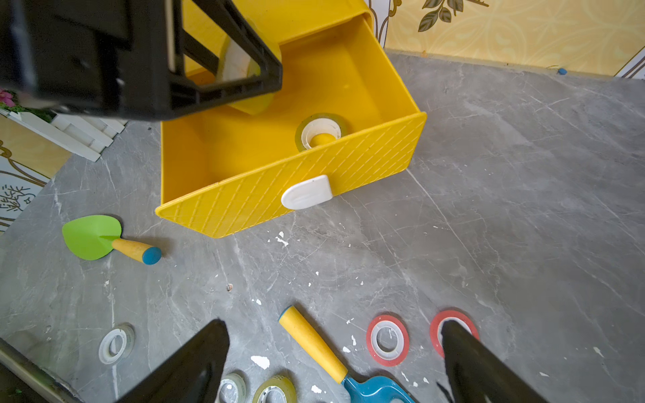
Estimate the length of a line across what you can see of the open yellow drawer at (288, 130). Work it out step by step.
Actual size ≈ 18.3 cm
Endpoints: (161, 188), (401, 80)
Apparent size = √((401 − 161)² + (188 − 80)²) = 263 px
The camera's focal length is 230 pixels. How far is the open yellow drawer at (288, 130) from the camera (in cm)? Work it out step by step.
Depth = focal length × actual size ÷ apparent size = 230 × 18.3 ÷ 263 = 16.0 cm
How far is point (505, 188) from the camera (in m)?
0.342
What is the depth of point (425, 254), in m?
0.318
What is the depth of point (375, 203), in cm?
35.6
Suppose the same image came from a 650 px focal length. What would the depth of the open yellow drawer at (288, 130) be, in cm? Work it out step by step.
Depth = focal length × actual size ÷ apparent size = 650 × 18.3 ÷ 263 = 45.2 cm
